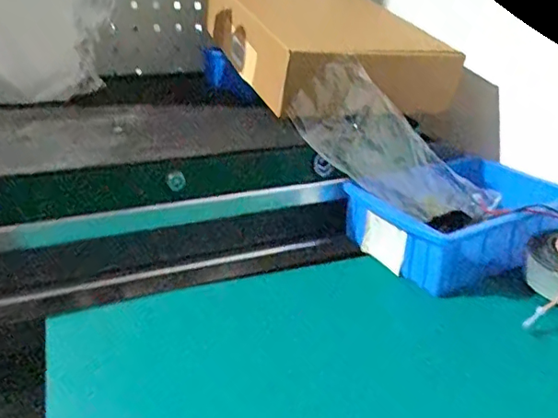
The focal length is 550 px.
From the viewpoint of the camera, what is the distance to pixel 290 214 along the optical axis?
2.241 feet

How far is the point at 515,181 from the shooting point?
29.24 inches

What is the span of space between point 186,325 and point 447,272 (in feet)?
0.921

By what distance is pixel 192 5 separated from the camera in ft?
3.326

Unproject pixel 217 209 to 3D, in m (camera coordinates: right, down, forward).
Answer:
(-0.068, 0.001, 0.605)

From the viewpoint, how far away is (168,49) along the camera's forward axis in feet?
3.470

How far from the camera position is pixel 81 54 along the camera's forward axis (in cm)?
84.7

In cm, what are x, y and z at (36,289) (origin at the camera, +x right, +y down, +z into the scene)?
(-24.4, 8.1, 55.0)

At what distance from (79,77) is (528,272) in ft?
2.246

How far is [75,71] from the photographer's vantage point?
82.3 cm

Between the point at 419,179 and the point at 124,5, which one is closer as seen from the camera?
the point at 419,179

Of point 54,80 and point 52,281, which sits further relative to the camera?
point 54,80

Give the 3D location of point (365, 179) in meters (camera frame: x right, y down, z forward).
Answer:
(0.103, -0.035, 0.653)

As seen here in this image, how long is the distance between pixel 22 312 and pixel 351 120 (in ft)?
1.379

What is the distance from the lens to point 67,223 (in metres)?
0.540

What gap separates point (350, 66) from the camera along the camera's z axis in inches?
25.01

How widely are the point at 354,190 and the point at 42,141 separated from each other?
15.76 inches

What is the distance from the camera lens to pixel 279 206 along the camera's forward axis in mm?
645

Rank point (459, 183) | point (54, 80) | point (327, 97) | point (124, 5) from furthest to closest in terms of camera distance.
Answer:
point (124, 5)
point (54, 80)
point (459, 183)
point (327, 97)

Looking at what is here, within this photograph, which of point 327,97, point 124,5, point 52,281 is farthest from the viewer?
point 124,5

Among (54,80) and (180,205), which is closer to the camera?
(180,205)

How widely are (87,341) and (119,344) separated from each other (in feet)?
0.113

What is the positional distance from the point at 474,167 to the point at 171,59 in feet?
2.068
